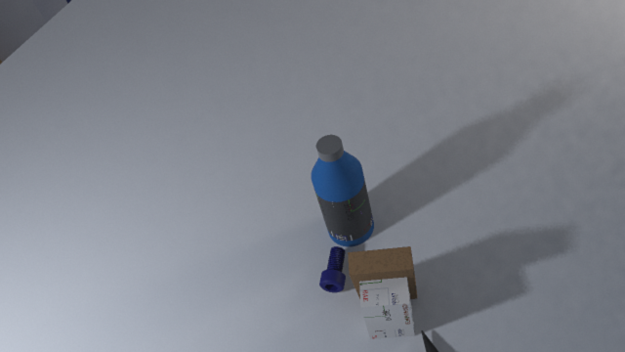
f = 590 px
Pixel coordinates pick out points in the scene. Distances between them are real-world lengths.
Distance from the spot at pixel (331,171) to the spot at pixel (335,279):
137 millimeters
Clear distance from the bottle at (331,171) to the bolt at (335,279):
15 millimeters
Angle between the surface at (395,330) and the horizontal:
90°
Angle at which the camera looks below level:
50°
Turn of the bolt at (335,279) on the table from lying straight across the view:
80°
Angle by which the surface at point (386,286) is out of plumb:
90°
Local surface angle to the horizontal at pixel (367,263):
11°
